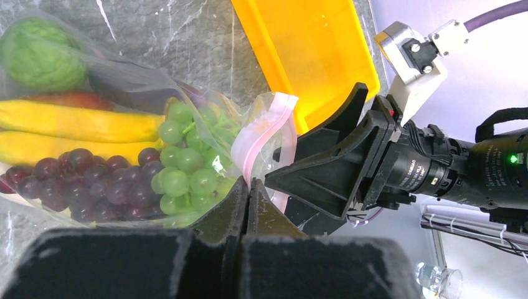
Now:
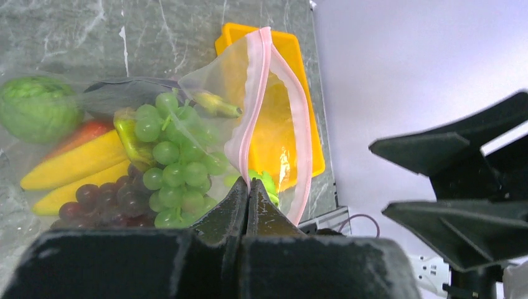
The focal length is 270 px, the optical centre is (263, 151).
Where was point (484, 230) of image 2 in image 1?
out of view
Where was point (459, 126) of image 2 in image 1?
moved
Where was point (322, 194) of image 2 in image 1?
hidden
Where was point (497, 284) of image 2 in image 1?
out of view
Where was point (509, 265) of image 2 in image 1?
out of view
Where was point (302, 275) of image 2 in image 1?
on the gripper
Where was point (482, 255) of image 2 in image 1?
out of view
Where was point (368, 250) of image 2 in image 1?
on the gripper
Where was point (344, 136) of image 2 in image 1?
hidden
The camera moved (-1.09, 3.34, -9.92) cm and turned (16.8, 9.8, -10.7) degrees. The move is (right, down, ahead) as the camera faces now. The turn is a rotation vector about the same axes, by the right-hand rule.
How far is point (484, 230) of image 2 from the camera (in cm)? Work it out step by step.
In image 1: out of view, so can't triangulate
Estimated depth ≈ 18.3 cm
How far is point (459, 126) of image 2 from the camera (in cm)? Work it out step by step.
In image 1: it moved, so can't triangulate
Estimated depth ≈ 22.1 cm
